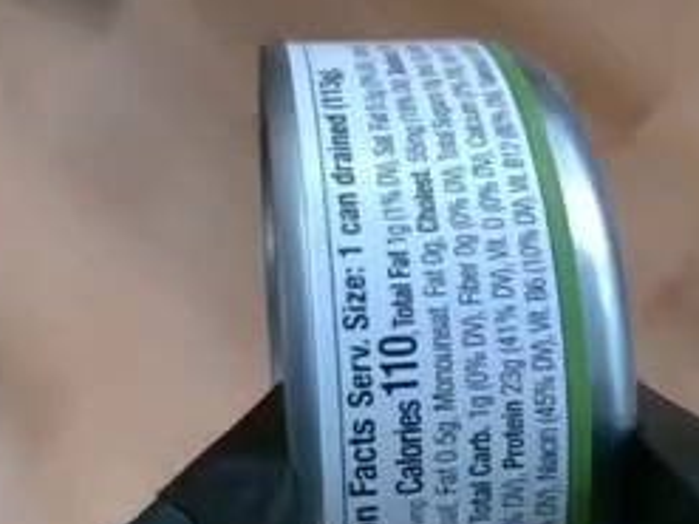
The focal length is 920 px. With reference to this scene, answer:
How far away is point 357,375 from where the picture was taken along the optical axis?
0.084 m

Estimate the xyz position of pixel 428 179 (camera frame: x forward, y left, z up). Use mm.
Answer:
(89, -8, 8)

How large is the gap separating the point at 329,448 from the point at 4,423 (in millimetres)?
357

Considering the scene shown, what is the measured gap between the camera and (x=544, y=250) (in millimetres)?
88

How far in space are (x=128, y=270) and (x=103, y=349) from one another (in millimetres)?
37

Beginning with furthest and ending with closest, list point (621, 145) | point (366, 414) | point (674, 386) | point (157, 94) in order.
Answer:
point (157, 94), point (621, 145), point (674, 386), point (366, 414)

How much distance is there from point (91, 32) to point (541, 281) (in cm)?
41.6

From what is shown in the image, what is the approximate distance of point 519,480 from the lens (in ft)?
0.282

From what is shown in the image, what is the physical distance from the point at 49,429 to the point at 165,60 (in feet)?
0.585

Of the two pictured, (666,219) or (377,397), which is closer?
(377,397)

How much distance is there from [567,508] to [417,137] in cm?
3.9

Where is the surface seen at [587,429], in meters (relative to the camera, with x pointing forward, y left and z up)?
(0.087, -0.023, -0.016)

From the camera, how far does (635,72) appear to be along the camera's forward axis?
382 mm

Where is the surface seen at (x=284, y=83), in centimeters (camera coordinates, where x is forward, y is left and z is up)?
(9.8, 0.7, 1.9)

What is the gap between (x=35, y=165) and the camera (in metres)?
0.443

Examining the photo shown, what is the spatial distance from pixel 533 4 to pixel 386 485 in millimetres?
355

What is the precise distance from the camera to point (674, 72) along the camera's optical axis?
14.86 inches

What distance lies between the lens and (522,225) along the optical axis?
89 mm

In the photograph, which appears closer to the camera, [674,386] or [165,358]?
[674,386]

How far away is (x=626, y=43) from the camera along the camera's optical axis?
1.269 feet

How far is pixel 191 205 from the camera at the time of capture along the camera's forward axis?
415 mm

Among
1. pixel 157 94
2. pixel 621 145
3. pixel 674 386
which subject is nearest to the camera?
pixel 674 386

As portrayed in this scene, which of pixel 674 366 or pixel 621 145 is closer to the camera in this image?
pixel 674 366
